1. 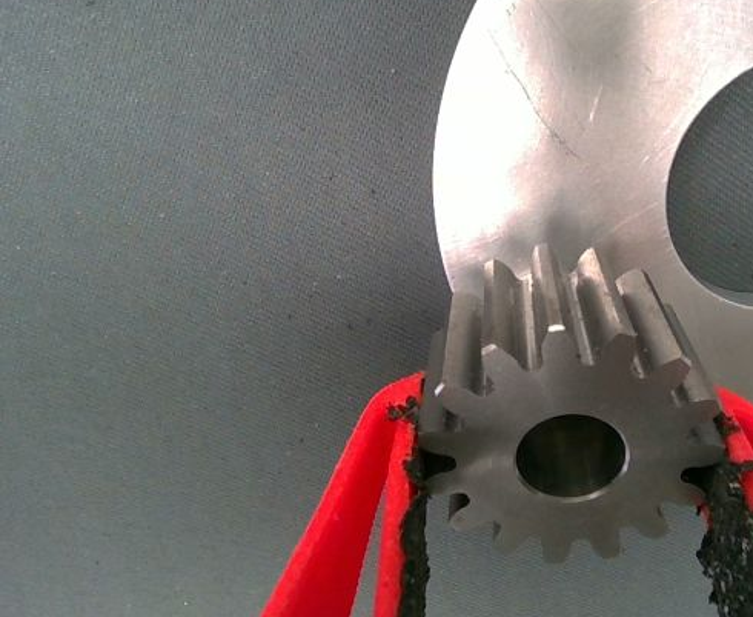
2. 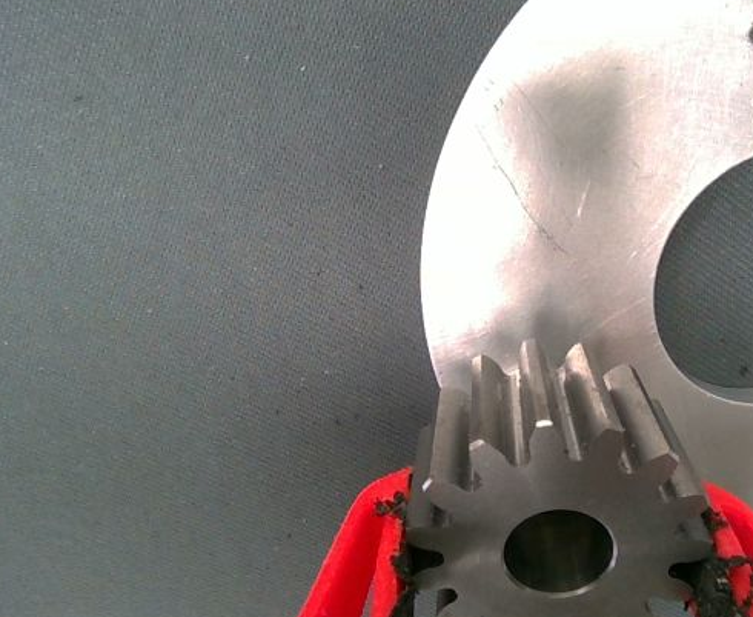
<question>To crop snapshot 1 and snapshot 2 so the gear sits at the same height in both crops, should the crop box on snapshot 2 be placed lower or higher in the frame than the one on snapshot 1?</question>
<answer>lower</answer>
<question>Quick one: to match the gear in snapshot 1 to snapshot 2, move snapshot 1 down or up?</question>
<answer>down</answer>
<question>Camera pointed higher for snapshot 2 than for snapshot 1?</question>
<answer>yes</answer>
